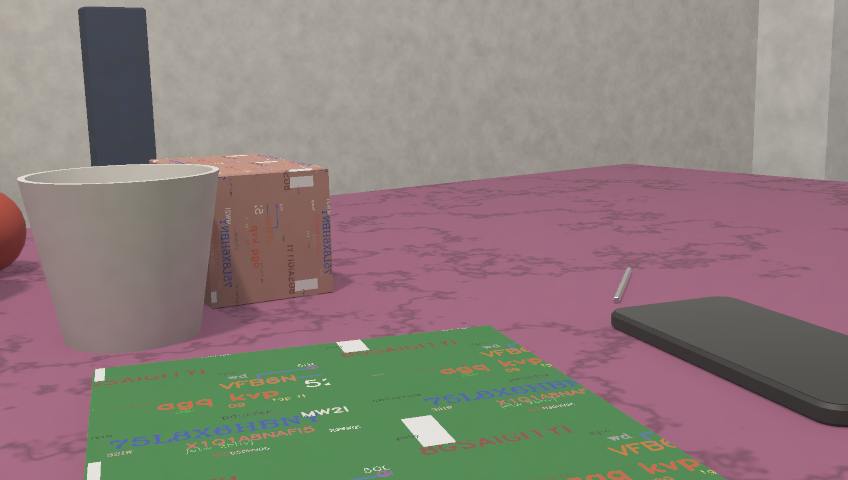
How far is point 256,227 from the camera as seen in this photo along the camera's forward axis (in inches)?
19.81

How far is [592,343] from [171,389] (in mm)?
189

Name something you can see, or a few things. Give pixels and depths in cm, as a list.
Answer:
- box (266, 230): 50.6 cm

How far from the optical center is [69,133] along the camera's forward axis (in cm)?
294.0

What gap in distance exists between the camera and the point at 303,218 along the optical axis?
0.52 m

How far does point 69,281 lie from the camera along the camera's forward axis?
1.357 feet

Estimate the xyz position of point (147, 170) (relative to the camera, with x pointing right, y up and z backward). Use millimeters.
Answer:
(-145, 36, -482)

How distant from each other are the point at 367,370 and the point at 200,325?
132 millimetres

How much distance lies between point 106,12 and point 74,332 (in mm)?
1629

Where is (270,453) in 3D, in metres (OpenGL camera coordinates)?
(-0.047, -0.065, -0.281)

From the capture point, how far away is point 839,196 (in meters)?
0.88

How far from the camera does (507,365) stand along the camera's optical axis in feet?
1.18

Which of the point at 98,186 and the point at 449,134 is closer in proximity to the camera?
the point at 98,186

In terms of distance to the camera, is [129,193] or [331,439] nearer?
[331,439]

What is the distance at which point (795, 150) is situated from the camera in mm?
1497

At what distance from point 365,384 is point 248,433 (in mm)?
58

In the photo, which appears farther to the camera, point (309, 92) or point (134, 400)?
point (309, 92)

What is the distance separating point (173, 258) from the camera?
42.0cm
